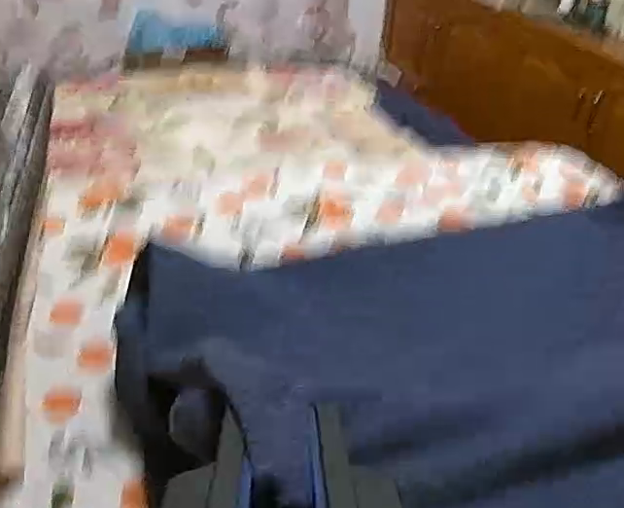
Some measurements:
Taking depth into account, what's the distance between the spot at (22, 13) and the spot at (563, 132) in feet? roughly 5.9ft
Of the spot at (501, 39) and the spot at (502, 175), which lies nearer to the camera? the spot at (502, 175)
Which one is farther, camera-wise: the spot at (502, 59) or the spot at (600, 75)? the spot at (502, 59)
What distance is the spot at (22, 13) from the camera at in feet? roughly 5.8ft
Taking 0.6ft as the threshold, is the spot at (107, 474) beyond it from the camera? Answer yes or no. yes
Could you estimate how far the spot at (563, 132) is from the camera in feet? roughly 5.4ft
